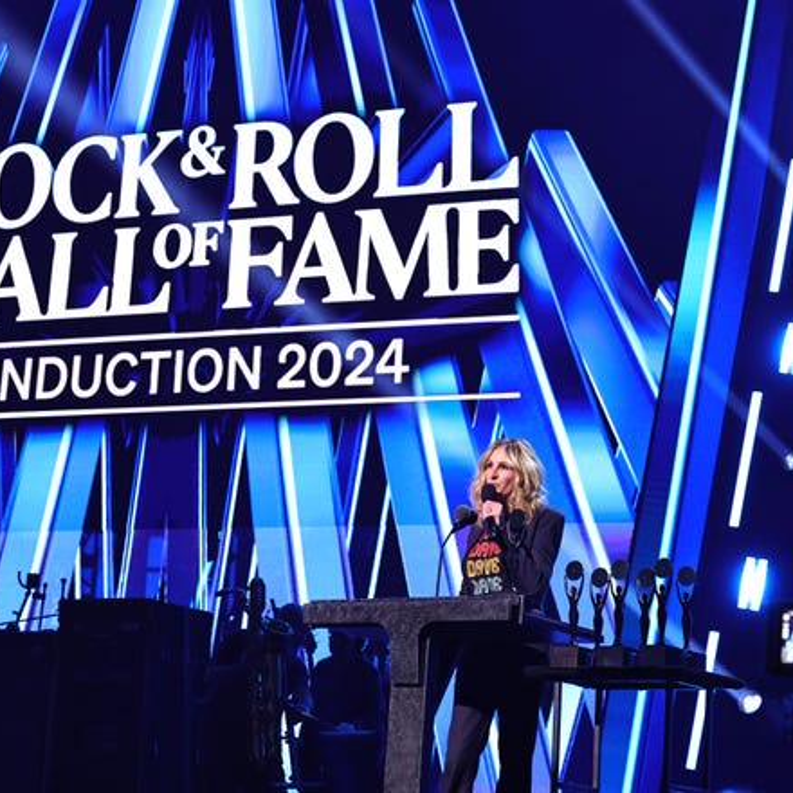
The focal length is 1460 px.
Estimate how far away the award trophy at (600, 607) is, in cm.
366.2
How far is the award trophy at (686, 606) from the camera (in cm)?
372.0
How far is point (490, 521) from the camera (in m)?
3.590
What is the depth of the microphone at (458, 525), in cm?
348.5
